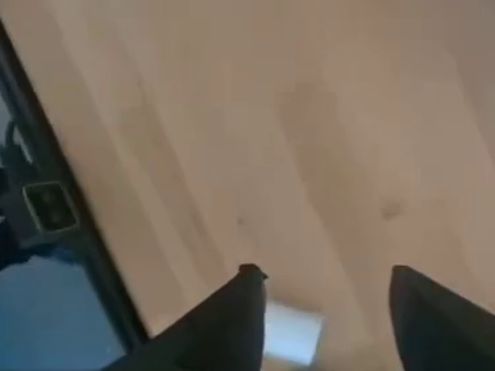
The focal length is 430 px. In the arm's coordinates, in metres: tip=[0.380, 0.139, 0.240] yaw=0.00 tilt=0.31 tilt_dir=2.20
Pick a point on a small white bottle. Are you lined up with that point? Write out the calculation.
Small white bottle: at (292, 332)
Spot straight below the gripper: (363, 204)
Gap right in the picture ~ -0.051 m
Gap up in the picture ~ -0.099 m
Picture right, in the arm's axes = (cos(yaw), sin(yaw)) = (cos(0.00), sin(0.00)) = (1.000, 0.000)
Picture up, in the arm's axes = (-sin(yaw), cos(yaw)) = (0.000, 1.000)
Move = gap right * picture right + gap up * picture up = -0.051 * (1.000, 0.000) + (-0.099) * (0.000, 1.000) = (-0.051, -0.099) m
Target = tip + move = (0.380, 0.139) + (-0.051, -0.099) = (0.329, 0.040) m
Distance to move = sqrt((-0.051)**2 + (-0.099)**2) = 0.111 m
Lined up (within 0.02 m)? 0.111 >= 0.02, so no
